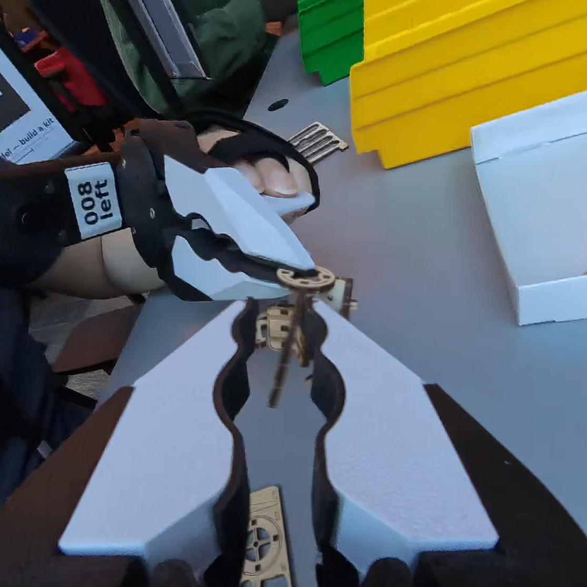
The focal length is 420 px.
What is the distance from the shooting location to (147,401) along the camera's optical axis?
3.48 inches

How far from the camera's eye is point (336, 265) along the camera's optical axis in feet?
1.19

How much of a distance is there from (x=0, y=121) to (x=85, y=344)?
404 mm

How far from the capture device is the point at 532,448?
0.665ft

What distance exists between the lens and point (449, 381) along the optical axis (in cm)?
24.6

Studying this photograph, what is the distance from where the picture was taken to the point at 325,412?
107 millimetres

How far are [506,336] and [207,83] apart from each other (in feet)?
2.67

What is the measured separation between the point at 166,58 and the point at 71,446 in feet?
2.46

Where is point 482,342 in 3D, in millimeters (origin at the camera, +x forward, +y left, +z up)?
(256, -113, -32)

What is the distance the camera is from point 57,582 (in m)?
0.05

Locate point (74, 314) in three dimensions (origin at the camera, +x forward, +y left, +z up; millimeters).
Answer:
(1992, 1039, -117)

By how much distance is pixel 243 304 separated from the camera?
12.5 cm

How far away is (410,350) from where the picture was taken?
0.27 metres

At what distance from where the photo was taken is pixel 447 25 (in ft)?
1.64

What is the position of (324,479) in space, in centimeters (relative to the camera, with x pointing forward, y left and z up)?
(7.1, -0.5, -3.3)
